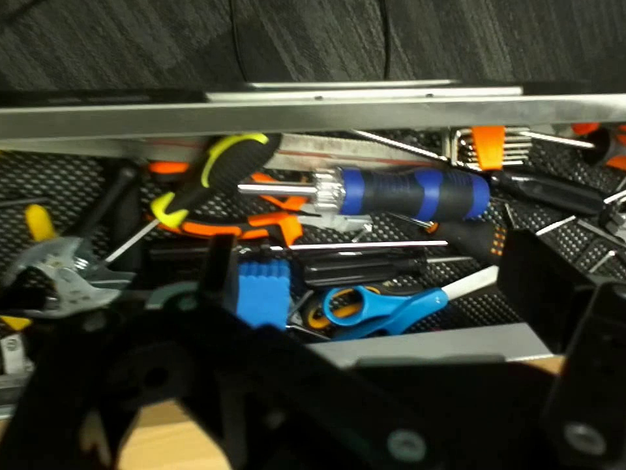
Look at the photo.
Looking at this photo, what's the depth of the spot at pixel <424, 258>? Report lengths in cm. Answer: 40.7 cm
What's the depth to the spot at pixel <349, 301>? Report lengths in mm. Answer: 410 mm
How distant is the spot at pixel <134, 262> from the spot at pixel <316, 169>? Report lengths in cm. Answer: 16.1 cm
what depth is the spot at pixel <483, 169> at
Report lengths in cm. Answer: 36.3 cm
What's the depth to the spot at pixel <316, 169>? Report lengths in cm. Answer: 34.7 cm
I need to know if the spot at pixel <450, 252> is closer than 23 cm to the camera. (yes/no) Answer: no
